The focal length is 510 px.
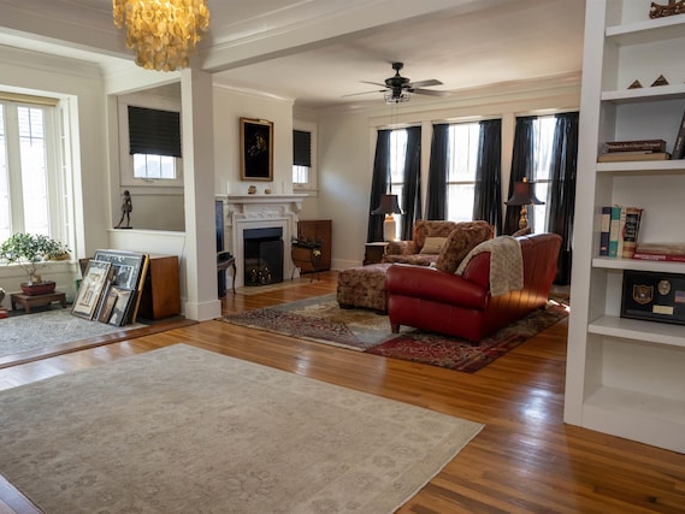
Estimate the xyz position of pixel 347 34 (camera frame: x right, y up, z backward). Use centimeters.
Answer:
(4, 167, -385)

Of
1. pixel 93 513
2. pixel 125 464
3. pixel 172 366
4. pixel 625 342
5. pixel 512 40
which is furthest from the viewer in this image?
pixel 512 40

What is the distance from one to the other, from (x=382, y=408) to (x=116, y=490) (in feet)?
4.80

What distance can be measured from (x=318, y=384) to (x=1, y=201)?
4.41 m

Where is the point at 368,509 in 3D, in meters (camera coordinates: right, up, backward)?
(0.10, -0.99, -2.01)

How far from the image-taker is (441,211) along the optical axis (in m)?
7.61

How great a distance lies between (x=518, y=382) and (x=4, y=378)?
11.5 feet

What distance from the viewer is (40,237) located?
5.51 m

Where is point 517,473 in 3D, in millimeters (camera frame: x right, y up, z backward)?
(779, -968, -2309)

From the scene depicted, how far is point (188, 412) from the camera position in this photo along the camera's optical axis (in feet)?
9.61

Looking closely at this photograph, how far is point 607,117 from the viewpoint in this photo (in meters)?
2.77

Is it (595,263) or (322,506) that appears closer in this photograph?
(322,506)

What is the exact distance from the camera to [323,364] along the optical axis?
384 cm

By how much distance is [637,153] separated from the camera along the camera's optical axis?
2607 millimetres

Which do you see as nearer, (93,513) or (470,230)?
(93,513)

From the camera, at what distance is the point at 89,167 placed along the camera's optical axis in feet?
19.3

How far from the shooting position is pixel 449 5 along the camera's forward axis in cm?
329

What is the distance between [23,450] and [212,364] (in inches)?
58.0

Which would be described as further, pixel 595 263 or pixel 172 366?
pixel 172 366

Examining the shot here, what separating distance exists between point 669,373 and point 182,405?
9.02ft

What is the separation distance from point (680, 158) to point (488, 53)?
3.34 m

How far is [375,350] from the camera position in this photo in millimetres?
4145

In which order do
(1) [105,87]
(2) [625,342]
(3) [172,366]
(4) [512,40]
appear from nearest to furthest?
(2) [625,342] < (3) [172,366] < (4) [512,40] < (1) [105,87]
